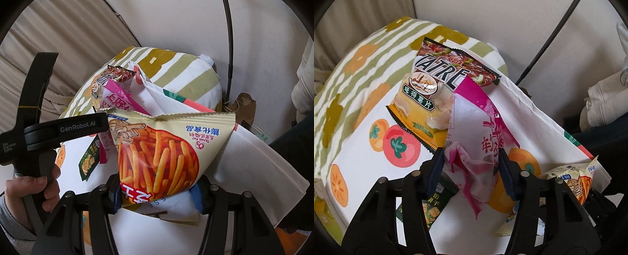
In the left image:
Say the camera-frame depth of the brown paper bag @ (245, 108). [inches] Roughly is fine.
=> The camera is 20 inches from the brown paper bag @ (245, 108).
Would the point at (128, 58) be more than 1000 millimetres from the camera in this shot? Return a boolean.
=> false
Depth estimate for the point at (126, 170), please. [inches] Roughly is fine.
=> Around 3 inches.
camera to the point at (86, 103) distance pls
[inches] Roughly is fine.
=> 28 inches or so.
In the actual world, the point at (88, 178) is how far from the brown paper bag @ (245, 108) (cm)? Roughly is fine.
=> That's roughly 73 centimetres.
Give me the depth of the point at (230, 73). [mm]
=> That's 346 millimetres.
